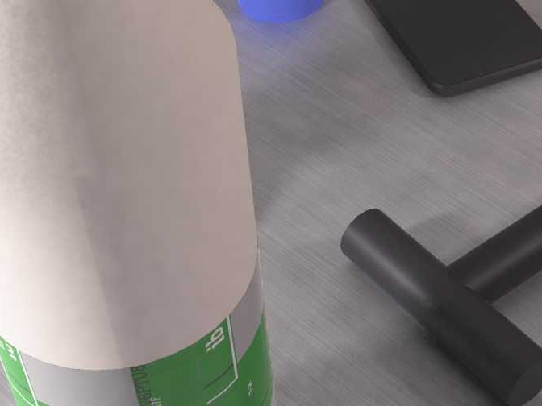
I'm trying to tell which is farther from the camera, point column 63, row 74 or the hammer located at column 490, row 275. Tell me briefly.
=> The hammer located at column 490, row 275, it's more distant.
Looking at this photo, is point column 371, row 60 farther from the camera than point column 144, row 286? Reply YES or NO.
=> YES
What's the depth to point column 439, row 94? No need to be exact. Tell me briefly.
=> Looks like 652 millimetres.
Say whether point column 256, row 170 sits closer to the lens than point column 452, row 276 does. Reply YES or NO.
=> NO
